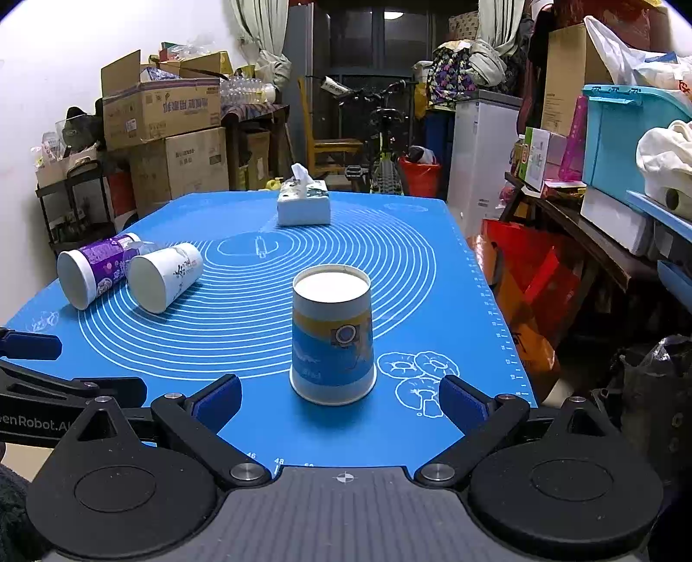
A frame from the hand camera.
What's the z-distance of the surface at (x=125, y=268) from the camera?
[A] 24.3 inches
[B] 40.4 inches
[C] 14.7 inches
[D] 67.1 inches
Answer: [C] 14.7 inches
The surface at (x=585, y=382) to the surface at (x=469, y=167), how far?
[A] 11.6 inches
[B] 18.6 inches
[C] 29.9 inches
[D] 48.0 inches
Answer: [D] 48.0 inches
How far off is the surface at (x=585, y=382) from whoever took this picture?
[A] 24.1 inches
[B] 46.9 inches
Answer: [A] 24.1 inches
